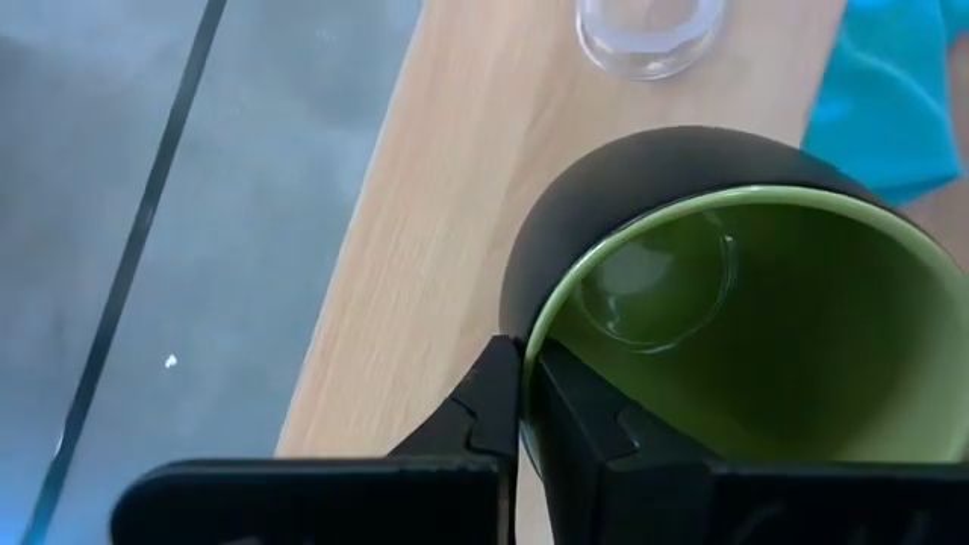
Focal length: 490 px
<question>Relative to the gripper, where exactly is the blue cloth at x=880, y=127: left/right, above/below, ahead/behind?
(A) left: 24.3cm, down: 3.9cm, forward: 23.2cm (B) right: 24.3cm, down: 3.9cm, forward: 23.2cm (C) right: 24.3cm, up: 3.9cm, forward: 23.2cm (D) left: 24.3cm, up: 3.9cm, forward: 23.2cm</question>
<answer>(C)</answer>
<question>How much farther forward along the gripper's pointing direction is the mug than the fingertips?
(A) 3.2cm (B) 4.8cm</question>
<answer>(B)</answer>
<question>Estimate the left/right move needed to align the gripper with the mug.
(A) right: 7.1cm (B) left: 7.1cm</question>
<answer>(A)</answer>
